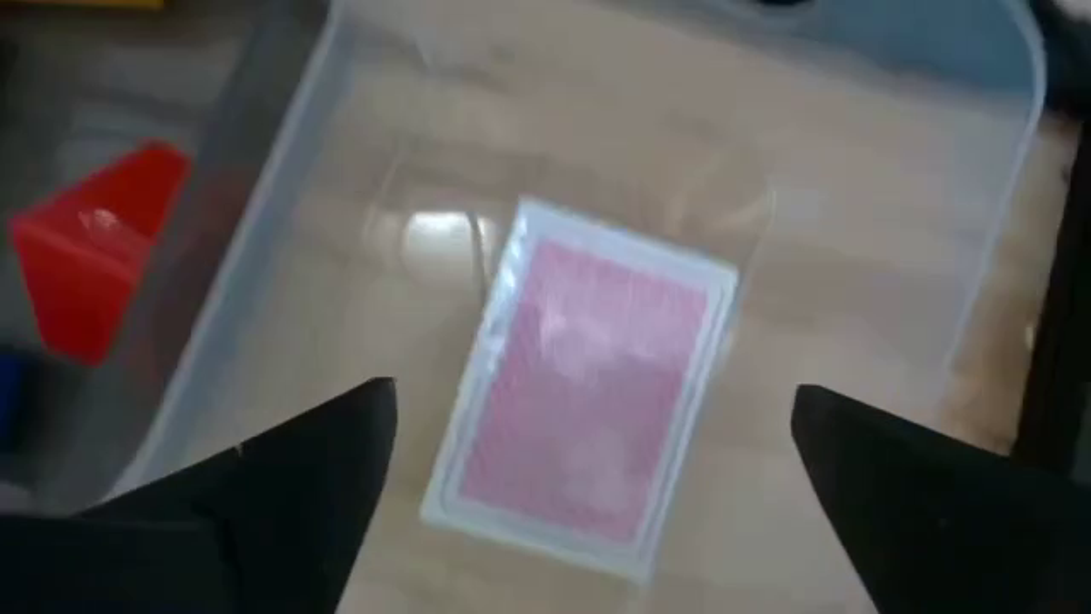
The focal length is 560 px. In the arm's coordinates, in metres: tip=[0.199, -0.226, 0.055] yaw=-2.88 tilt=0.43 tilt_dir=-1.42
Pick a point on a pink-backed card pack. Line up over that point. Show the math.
Pink-backed card pack: at (607, 309)
Where the gripper would land: (576, 387)
Gap right in the image ~ 0.009 m
Gap up in the image ~ 0.021 m
Image right, in the arm's axes = (cos(yaw), sin(yaw)) = (cos(-2.88), sin(-2.88)) = (-0.966, -0.259)
Image up, in the arm's axes = (-sin(yaw), cos(yaw)) = (0.259, -0.966)
Move = gap right * image right + gap up * image up = 0.009 * (-0.966, -0.259) + 0.021 * (0.259, -0.966) = (-0.003, -0.023) m
Goal = tip + move = (0.199, -0.226) + (-0.003, -0.023) = (0.196, -0.249) m
Length of the move = sqrt((-0.003)**2 + (-0.023)**2) = 0.023 m
Lined up to begin with (within 0.02 m)? 0.023 >= 0.02, so no
